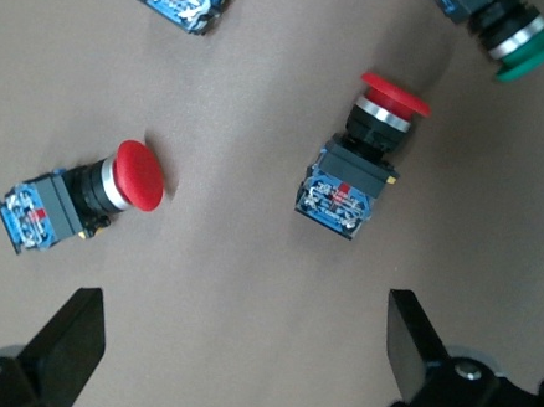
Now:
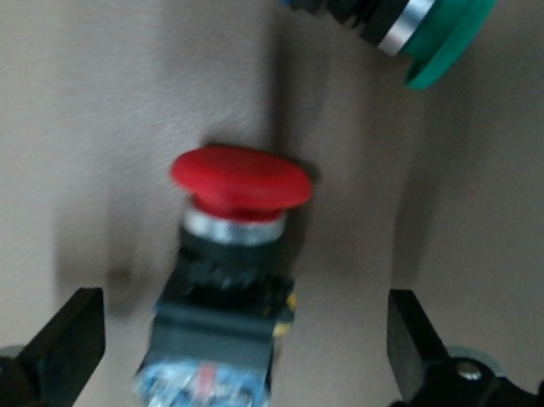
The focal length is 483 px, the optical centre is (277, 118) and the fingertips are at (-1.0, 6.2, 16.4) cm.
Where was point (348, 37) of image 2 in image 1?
[470, 41]
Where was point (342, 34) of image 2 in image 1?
[466, 39]
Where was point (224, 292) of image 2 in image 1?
[371, 149]
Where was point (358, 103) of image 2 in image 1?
[462, 80]
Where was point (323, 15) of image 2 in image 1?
[461, 25]
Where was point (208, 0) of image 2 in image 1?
out of view
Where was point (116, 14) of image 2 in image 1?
out of view
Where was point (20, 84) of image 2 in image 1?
[277, 5]
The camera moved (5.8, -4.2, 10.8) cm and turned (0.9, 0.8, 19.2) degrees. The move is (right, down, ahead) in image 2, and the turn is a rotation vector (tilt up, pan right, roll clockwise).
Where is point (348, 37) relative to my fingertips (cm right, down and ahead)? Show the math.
Match in image 1: (470, 41)
Lens distortion: small
Without the rotation = (470, 41) rotated by (-0.9, -0.8, -19.2) degrees = (427, -9)
Parallax in x = 427 − 348 = 79 px
Pixels from centre = 427 − 277 = 150 px
Depth = (focal length × move right − pixels from centre × move ahead) / parallax = (483 × 5.8 − 150 × 10.8) / 79 = (2801.4 − 1620) / 79 = 1181.4 / 79 = 15.0 cm
Right of the camera = (x − centre x) × depth / focal length = (348 − 277) × 15.0 / 483 = 2.2 cm
Down from the camera = (y − centre y) × depth / focal length = (37 − 118) × 15.0 / 483 = -2.5 cm
From the fingertips = (right, down, depth) − fingertips = (2.2, -2.5, 15.0) − (-1.0, 6.2, 16.4) = (3.2, -8.7, -1.4) cm
Would the fingertips close on that exact spot? no
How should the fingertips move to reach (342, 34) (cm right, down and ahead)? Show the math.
Match in image 1: (466, 39)
Lens distortion: small
Without the rotation = (466, 39) rotated by (-0.9, -0.8, -19.2) degrees = (423, -9)
Parallax in x = 423 − 342 = 81 px
Pixels from centre = 423 − 277 = 146 px
Depth = (focal length × move right − pixels from centre × move ahead) / parallax = (483 × 5.8 − 146 × 10.8) / 81 = (2801.4 − 1576.8) / 81 = 1224.6 / 81 = 15.1 cm
Right of the camera = (x − centre x) × depth / focal length = (342 − 277) × 15.1 / 483 = 2.0 cm
Down from the camera = (y − centre y) × depth / focal length = (34 − 118) × 15.1 / 483 = -2.6 cm
From the fingertips = (right, down, depth) − fingertips = (2.0, -2.6, 15.1) − (-1.0, 6.2, 16.4) = (3.0, -8.8, -1.3) cm
Would the fingertips close on that exact spot? no
